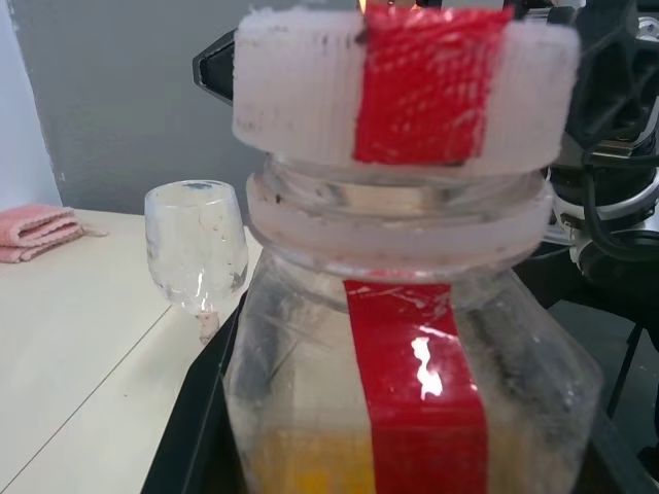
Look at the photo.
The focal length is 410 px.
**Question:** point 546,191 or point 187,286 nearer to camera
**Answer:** point 546,191

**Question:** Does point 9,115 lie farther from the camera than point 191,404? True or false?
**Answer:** true

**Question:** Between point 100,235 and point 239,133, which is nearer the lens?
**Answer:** point 239,133

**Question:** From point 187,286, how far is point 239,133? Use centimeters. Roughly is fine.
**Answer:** 22

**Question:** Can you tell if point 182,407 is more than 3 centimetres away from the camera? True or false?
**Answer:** true

